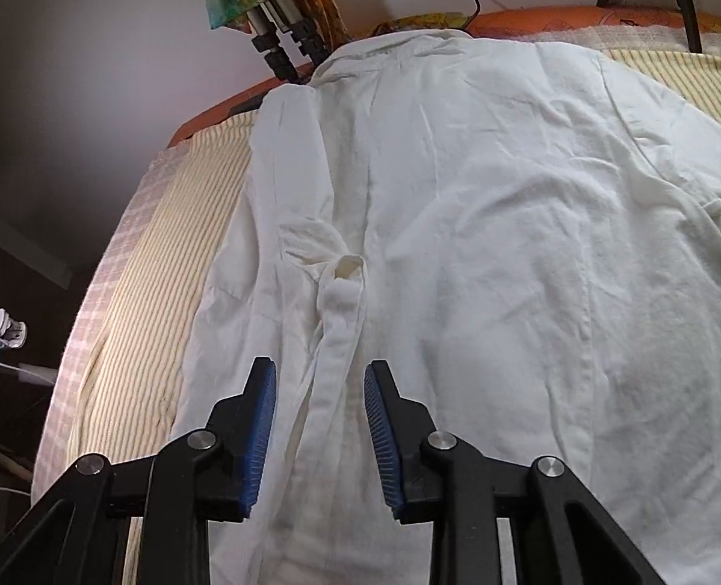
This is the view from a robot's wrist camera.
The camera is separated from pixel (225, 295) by 9.1 in.
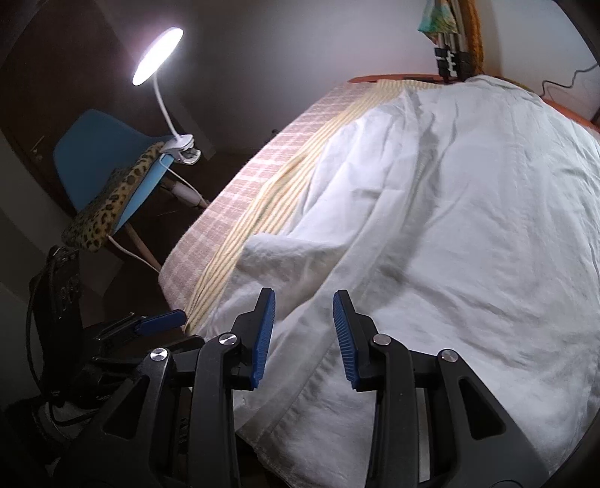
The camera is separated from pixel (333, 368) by 5.4 in.
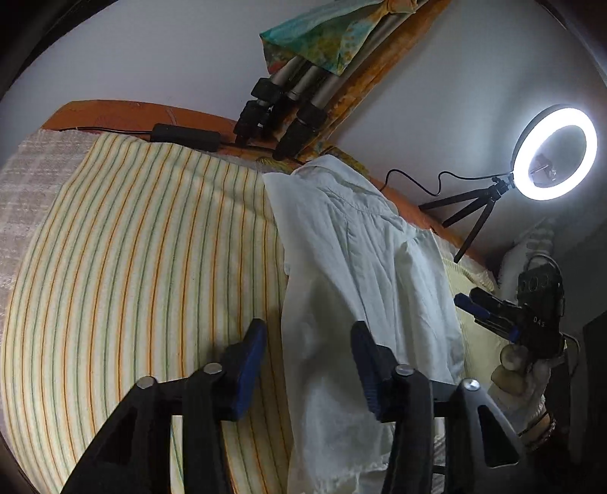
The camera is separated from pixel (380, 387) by 2.6 in.
